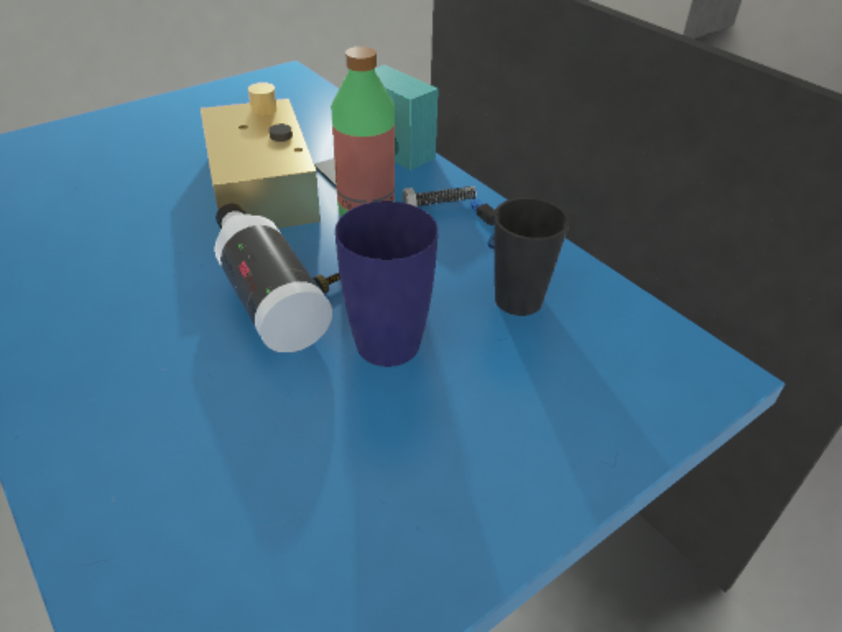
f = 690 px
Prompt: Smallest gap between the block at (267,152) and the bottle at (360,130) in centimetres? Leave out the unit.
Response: 2.3

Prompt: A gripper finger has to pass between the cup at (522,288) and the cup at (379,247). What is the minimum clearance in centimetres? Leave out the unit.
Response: 6.8

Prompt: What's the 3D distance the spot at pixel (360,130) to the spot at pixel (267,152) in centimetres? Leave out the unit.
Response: 12.4

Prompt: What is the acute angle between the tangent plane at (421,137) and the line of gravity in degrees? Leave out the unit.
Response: 0

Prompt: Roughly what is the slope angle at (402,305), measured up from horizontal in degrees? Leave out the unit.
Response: 86

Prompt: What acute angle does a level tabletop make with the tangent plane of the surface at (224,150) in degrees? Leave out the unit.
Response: 0

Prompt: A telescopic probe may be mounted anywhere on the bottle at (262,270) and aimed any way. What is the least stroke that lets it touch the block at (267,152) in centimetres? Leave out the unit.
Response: 1.0

